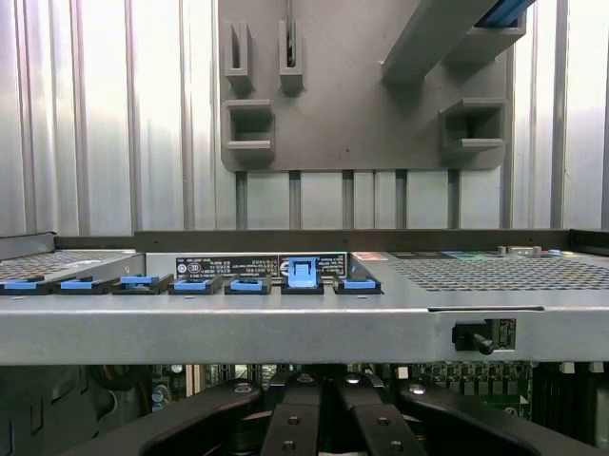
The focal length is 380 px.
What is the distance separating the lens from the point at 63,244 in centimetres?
27.4

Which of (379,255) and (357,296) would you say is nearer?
(357,296)

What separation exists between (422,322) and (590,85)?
0.919 feet

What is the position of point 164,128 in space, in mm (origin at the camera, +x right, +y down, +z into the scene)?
(-103, -77, 275)

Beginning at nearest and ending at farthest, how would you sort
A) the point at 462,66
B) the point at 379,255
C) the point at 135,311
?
the point at 135,311 → the point at 379,255 → the point at 462,66

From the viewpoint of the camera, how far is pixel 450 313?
0.11 metres

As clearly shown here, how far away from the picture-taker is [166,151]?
27.6 centimetres

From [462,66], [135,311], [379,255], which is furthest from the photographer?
[462,66]

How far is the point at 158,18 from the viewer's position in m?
0.27

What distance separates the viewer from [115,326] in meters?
0.11

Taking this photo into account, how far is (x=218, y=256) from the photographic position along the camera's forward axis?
265 millimetres

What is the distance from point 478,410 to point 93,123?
0.30m

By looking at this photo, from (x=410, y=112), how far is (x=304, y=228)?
0.378 ft

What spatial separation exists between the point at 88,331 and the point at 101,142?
208 mm

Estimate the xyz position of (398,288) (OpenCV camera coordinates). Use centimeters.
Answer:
(3.6, 2.2, 14.4)

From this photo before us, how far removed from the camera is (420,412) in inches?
3.75

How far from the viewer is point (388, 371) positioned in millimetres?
254

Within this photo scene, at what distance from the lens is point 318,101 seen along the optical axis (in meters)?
0.27

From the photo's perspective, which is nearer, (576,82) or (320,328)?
(320,328)

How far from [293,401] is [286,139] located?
211 mm

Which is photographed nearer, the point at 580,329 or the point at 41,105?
the point at 580,329

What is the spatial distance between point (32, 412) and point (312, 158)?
8.44 inches

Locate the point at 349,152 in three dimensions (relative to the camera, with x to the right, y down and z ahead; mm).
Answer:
(34, -59, 275)
